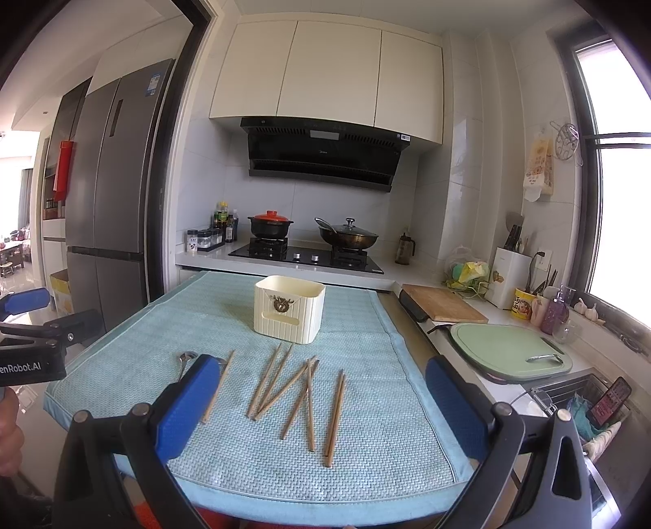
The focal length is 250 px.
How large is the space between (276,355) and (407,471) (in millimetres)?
361

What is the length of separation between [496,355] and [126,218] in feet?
5.103

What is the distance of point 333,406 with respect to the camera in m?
0.411

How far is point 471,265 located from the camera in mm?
925

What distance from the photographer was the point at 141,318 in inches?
22.58

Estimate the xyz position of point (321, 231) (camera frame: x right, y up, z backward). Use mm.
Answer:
(-5, 265, -1325)

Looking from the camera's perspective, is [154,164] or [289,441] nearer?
[289,441]

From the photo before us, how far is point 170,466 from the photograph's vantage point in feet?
0.719

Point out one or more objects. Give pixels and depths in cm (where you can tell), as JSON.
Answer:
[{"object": "cream utensil holder", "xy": [290, 307], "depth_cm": 58.7}, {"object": "dish rack", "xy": [577, 399]}, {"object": "light blue mat", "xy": [366, 325], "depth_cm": 76.3}]

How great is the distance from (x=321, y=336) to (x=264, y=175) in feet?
3.850

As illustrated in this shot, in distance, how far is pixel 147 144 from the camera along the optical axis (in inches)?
33.34

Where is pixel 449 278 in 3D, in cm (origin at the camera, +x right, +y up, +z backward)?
(60.9, 1.1, -109.1)

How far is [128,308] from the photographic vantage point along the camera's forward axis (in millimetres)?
1076

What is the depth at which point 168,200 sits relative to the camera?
0.926m

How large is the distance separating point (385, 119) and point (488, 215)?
70.1 centimetres

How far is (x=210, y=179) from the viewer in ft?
4.228

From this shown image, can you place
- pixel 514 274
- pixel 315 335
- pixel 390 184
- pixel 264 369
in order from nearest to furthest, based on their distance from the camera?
pixel 264 369, pixel 315 335, pixel 514 274, pixel 390 184

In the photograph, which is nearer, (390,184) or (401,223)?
(390,184)
